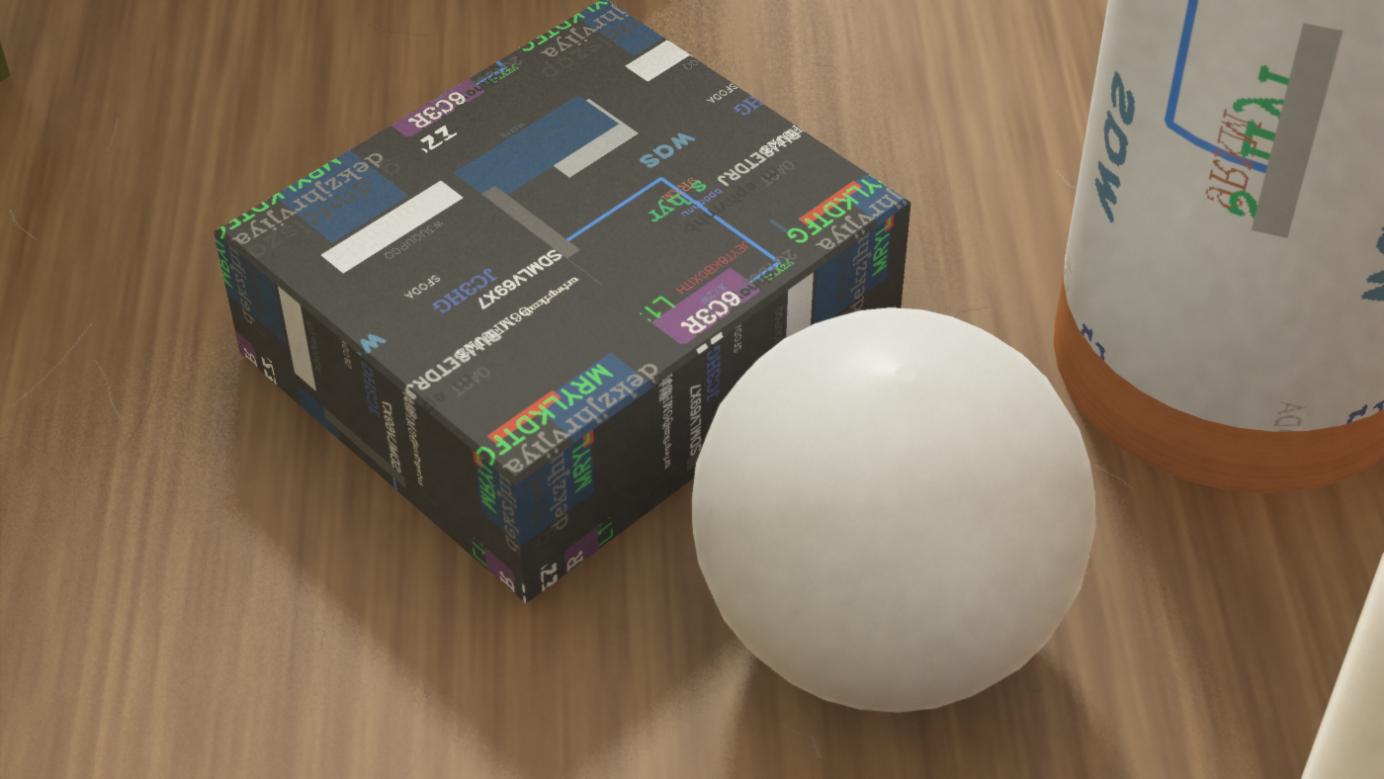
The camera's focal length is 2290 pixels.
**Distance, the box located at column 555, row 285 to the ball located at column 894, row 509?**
Somewhere around 8.0cm.

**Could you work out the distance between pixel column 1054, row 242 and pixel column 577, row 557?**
That's roughly 10.8cm.

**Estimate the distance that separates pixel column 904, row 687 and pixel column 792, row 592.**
Somewhere around 2.1cm.

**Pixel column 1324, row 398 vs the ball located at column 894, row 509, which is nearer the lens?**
Pretty sure it's the ball located at column 894, row 509.

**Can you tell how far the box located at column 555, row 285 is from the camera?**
About 35.1cm.

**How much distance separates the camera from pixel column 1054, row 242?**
Depth: 40.0cm.

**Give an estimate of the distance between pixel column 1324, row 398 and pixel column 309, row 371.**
15.7cm

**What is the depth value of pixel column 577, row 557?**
Roughly 35.0cm.

